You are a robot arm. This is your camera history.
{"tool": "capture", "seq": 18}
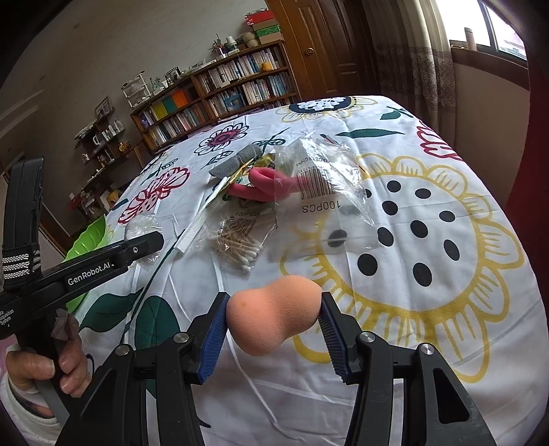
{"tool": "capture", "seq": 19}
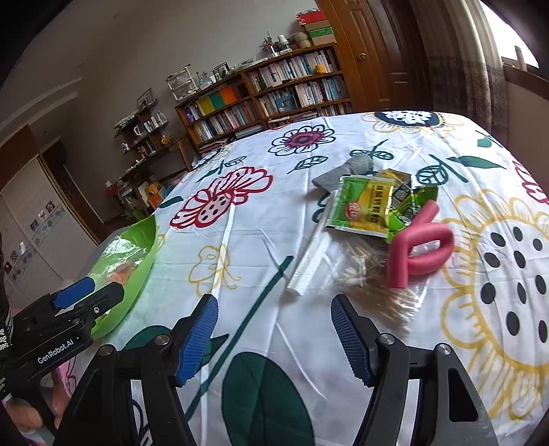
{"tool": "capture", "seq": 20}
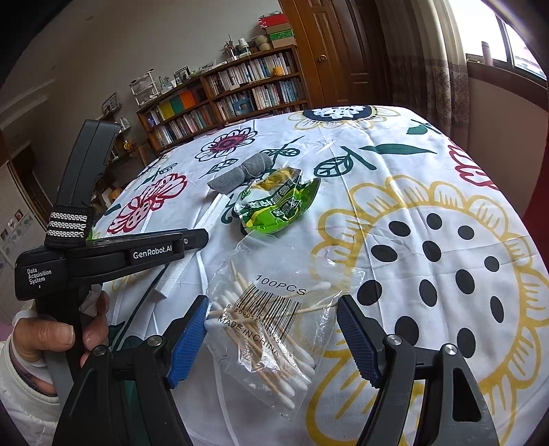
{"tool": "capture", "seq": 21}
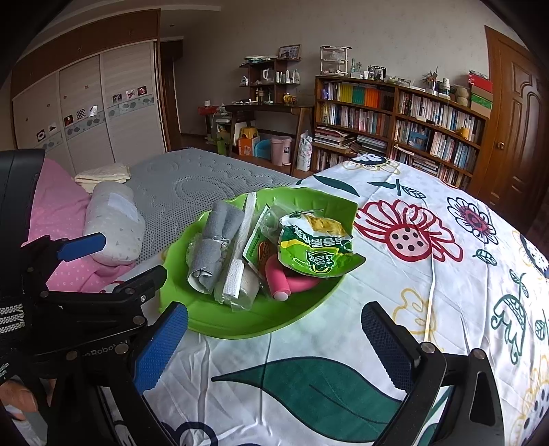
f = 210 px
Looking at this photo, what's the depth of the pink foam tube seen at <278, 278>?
6.6 inches
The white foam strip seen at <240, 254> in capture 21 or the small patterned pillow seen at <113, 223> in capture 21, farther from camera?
The small patterned pillow
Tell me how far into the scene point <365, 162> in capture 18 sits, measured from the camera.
9.4 inches
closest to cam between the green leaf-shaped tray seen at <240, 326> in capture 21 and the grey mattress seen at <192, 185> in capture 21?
The green leaf-shaped tray
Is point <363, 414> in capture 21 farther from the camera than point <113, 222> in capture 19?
No
